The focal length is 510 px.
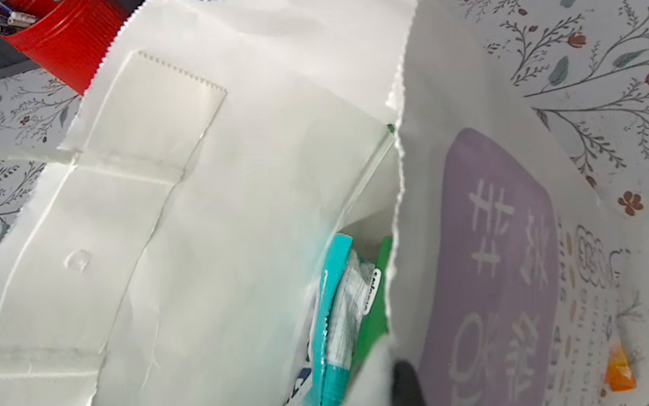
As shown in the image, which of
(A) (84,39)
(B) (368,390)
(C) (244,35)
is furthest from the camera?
(A) (84,39)

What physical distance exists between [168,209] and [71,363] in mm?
61

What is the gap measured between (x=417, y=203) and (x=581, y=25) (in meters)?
0.42

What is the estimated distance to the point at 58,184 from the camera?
0.657 ft

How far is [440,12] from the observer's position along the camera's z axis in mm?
118

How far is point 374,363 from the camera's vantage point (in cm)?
9.6

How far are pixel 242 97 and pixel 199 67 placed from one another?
0.02 meters

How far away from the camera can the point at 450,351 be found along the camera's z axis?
0.11m

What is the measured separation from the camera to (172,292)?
0.806 feet

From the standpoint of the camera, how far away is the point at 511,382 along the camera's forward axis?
13.3 cm

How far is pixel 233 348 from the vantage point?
0.924ft

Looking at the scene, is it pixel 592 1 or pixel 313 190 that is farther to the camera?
pixel 592 1

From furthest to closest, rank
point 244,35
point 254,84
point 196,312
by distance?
point 196,312, point 254,84, point 244,35

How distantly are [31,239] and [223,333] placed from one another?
0.10 m

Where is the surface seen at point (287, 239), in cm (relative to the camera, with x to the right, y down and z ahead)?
(-1.8, 1.5, 28.3)

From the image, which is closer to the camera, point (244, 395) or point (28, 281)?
point (28, 281)

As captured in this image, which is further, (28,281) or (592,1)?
(592,1)

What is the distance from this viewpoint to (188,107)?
0.21 m

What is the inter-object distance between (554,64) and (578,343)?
1.017 ft

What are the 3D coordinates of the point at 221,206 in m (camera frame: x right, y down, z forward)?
(-0.046, -0.001, 0.248)

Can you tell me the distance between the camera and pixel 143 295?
23.5cm

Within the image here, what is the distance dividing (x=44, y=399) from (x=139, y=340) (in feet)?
0.12

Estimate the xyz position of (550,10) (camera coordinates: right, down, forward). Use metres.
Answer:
(0.216, -0.172, 0.444)
